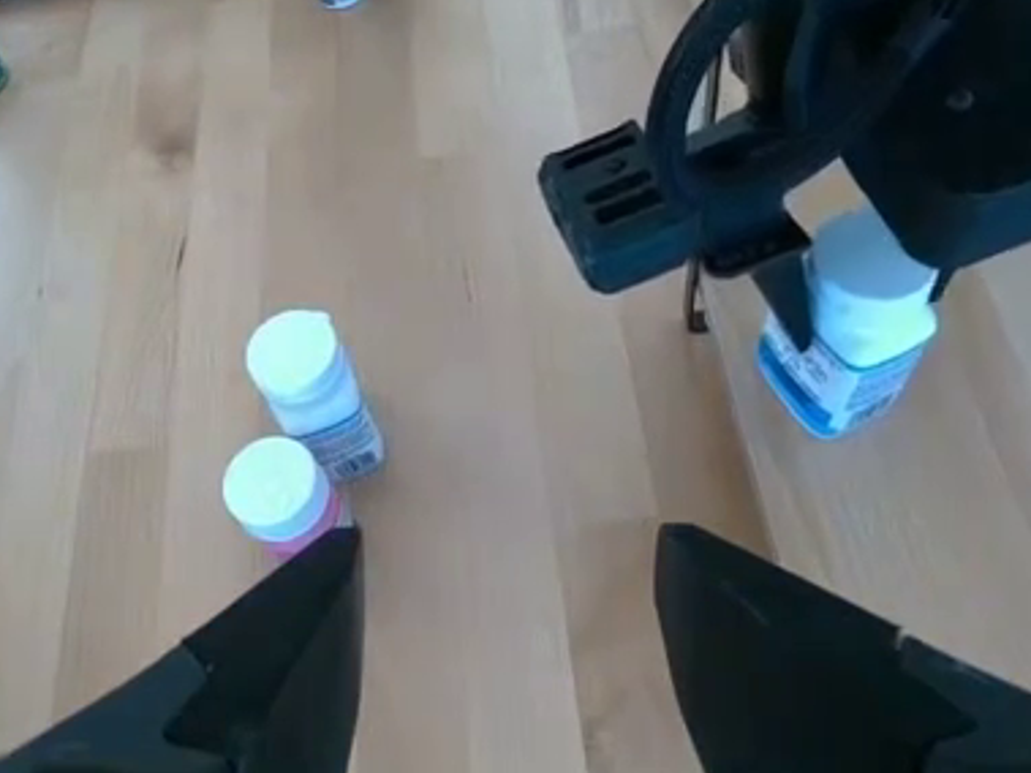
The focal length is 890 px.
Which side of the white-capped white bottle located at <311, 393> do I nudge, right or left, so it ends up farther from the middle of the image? Right.
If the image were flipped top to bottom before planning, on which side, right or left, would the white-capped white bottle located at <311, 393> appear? Left.
